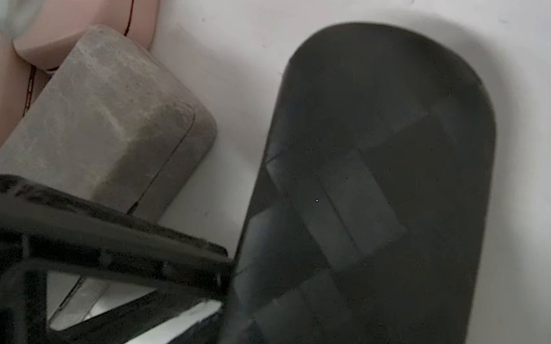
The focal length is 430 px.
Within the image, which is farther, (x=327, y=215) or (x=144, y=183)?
(x=144, y=183)

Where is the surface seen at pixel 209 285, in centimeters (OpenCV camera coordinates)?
(-1.9, 3.1, 12.6)

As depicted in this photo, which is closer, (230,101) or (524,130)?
(524,130)

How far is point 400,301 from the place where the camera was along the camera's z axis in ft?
0.328

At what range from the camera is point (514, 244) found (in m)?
0.121

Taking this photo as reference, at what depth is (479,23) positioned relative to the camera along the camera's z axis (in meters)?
0.138

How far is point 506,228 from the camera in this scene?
0.123 m

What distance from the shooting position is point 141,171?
16.1cm

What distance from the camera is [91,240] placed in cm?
9.9

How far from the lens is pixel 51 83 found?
183 millimetres

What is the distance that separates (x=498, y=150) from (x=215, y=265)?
0.295 ft

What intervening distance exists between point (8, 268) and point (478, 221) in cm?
10.5

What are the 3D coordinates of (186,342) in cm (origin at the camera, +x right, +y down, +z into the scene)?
(-2.4, 4.4, 12.3)

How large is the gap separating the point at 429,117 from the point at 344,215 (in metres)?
0.032

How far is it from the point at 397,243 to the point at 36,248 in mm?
80

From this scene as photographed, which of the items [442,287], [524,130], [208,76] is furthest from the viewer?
[208,76]

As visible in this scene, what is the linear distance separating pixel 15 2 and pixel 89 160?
69 millimetres

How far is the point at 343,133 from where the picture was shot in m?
0.111

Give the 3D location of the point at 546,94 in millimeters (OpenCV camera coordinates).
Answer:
(81, -22, 126)

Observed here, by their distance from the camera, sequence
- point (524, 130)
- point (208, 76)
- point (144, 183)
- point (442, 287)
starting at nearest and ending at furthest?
point (442, 287), point (524, 130), point (144, 183), point (208, 76)

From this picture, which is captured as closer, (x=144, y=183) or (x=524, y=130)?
(x=524, y=130)

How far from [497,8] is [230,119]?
0.336 feet

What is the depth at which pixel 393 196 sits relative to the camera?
0.345ft
